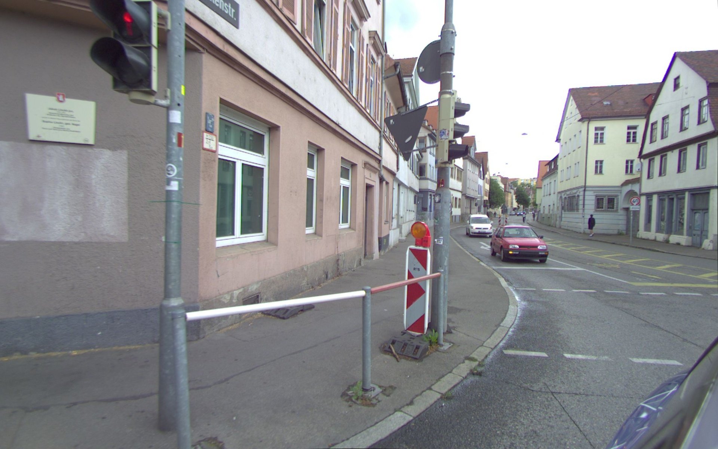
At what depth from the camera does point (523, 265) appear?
13339mm

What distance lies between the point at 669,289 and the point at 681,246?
63.6ft

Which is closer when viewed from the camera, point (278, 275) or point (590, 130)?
point (278, 275)

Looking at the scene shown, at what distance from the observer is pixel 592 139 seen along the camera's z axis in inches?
1418

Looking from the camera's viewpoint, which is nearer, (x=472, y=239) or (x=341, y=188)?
(x=341, y=188)

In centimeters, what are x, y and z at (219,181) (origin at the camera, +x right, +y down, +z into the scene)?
(-166, -46, 458)

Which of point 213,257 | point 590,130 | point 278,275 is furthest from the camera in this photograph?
point 590,130

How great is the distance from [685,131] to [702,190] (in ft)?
14.5

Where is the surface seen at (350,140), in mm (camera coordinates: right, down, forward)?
(-82, -2032, 9846)

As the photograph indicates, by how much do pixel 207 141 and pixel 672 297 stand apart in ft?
30.2

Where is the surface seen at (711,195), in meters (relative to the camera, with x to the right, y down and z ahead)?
(21.97, -1.45, 22.83)

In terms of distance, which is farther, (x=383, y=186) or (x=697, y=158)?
(x=697, y=158)

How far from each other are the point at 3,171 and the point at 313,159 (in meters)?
5.30

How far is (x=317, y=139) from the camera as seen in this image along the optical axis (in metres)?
7.57

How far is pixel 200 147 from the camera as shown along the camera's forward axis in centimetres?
414

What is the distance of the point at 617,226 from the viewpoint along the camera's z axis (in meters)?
35.5

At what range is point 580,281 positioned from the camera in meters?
9.65

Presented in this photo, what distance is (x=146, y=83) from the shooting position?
2.34 meters

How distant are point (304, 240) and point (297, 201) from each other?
825 millimetres

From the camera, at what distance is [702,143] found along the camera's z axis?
23430 millimetres

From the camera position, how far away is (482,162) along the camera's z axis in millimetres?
75767

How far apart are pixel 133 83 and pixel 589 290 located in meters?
9.43

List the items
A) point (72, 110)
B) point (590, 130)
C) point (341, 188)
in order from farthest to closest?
1. point (590, 130)
2. point (341, 188)
3. point (72, 110)
